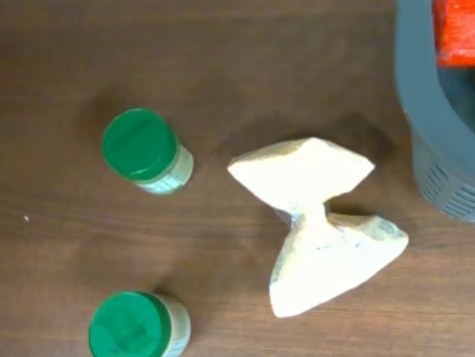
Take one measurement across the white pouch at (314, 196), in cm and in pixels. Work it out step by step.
Real span ≈ 14.6 cm
Edge pixels: (296, 140), (346, 291)
Apparent span = √((346 − 296)² + (291 − 140)²) = 159 px
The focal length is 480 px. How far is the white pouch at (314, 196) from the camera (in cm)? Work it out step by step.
Distance = focal length × real span / apparent span = 480 × 14.6 / 159 = 44.1 cm
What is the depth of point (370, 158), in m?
0.50
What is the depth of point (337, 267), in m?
0.42
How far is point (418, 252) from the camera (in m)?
0.46
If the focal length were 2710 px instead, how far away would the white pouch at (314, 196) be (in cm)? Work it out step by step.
Distance = focal length × real span / apparent span = 2710 × 14.6 / 159 = 248.8 cm
